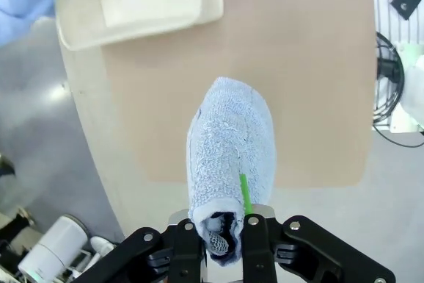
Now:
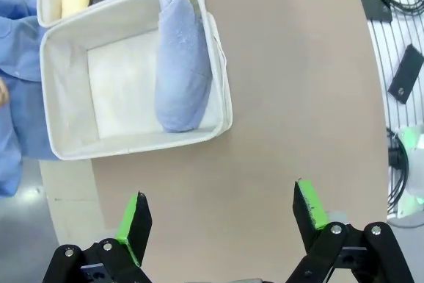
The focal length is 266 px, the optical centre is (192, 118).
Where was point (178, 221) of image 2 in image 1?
[175, 100]
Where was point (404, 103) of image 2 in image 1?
[407, 19]
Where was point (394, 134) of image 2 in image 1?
[392, 47]
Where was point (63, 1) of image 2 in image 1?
out of view
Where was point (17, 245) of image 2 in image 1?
[45, 142]
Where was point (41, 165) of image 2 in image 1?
[65, 62]
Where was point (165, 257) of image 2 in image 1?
[165, 134]
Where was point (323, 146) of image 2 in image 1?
[309, 41]
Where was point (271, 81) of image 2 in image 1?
out of view
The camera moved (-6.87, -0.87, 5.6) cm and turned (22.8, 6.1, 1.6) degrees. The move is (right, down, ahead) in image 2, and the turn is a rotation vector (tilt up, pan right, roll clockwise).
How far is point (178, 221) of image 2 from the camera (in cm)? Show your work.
Match in image 1: (175, 100)
Lens distortion: too large to triangulate
Estimated depth ~ 49.6 cm
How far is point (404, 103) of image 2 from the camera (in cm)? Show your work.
Match in image 1: (407, 19)
Lens distortion: too large to triangulate
Estimated depth ~ 50.8 cm
